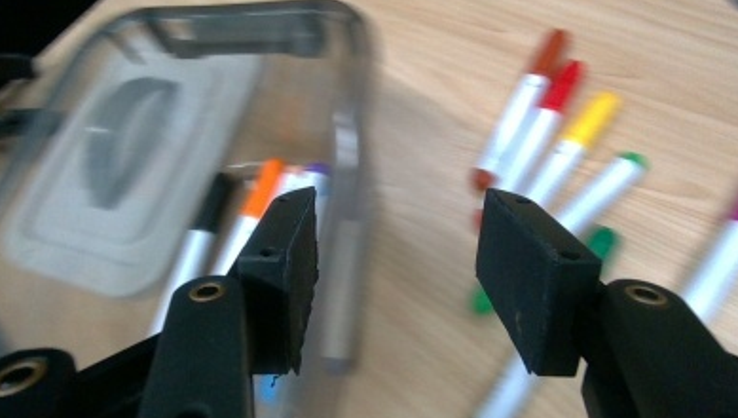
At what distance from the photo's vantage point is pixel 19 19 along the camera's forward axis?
0.529m

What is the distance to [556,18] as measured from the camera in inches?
12.36

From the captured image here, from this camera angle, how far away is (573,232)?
0.237 m

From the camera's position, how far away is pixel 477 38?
1.054ft

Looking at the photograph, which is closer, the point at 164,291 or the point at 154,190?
the point at 164,291

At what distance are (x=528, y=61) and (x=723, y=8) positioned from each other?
0.433 ft

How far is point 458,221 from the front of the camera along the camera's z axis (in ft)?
0.871

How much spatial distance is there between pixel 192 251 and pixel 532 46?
0.287m

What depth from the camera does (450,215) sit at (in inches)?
10.56

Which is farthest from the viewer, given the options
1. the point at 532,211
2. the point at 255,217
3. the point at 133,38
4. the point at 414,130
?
the point at 414,130

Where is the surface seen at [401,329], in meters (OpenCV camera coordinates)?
(0.019, 0.071, 0.246)

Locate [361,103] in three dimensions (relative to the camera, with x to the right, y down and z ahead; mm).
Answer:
(-3, -42, 165)

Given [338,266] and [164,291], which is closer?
[338,266]

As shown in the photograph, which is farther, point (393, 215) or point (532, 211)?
point (393, 215)

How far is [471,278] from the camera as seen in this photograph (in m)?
0.250

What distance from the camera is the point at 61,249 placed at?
316mm

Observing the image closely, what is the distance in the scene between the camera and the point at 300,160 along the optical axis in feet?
1.012

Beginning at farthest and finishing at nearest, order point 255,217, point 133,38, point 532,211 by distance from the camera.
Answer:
point 255,217, point 133,38, point 532,211

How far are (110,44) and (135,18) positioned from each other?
0.020m

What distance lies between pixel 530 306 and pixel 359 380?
0.182 m

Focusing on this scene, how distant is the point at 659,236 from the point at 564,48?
0.462 ft

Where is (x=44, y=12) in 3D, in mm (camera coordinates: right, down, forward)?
(-442, -267, 541)

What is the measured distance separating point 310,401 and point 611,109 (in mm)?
261
